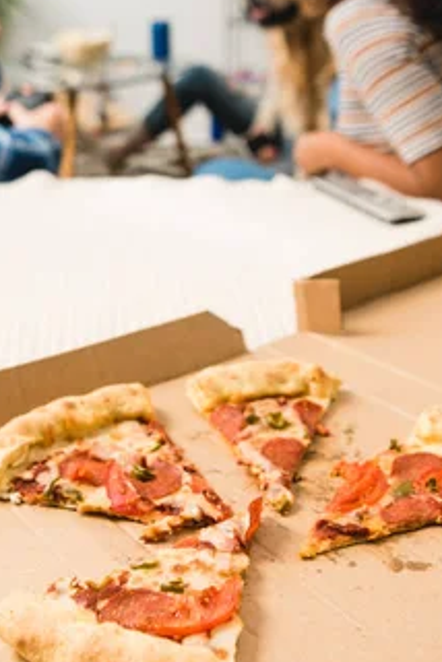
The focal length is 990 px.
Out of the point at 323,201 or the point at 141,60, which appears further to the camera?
the point at 141,60

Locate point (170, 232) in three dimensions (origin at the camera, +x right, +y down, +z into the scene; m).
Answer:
(-0.06, -0.13, 1.25)

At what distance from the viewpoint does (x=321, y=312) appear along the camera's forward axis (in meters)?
0.90

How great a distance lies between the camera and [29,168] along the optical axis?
169 centimetres

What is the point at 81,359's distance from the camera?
0.80 m

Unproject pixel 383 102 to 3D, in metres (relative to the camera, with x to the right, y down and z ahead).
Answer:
(0.24, -0.34, 1.46)

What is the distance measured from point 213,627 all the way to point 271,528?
0.11 metres

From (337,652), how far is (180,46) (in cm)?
392

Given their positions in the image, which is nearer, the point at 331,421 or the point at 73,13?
the point at 331,421

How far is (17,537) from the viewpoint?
63cm

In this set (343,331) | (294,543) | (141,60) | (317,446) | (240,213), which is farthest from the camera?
(141,60)

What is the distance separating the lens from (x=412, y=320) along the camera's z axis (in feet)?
3.08

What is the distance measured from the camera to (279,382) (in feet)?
2.62

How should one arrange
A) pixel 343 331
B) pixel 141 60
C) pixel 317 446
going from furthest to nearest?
1. pixel 141 60
2. pixel 343 331
3. pixel 317 446

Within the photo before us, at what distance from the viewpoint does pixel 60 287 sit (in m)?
1.06

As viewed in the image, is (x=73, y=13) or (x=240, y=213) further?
(x=73, y=13)

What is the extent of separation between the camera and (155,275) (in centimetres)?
110

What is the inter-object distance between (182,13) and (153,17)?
129mm

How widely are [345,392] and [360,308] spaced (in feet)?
0.56

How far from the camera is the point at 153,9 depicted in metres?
4.14

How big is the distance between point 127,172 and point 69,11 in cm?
99

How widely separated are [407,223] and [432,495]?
0.69 m

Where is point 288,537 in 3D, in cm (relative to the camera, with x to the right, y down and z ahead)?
(4, 13, 64)
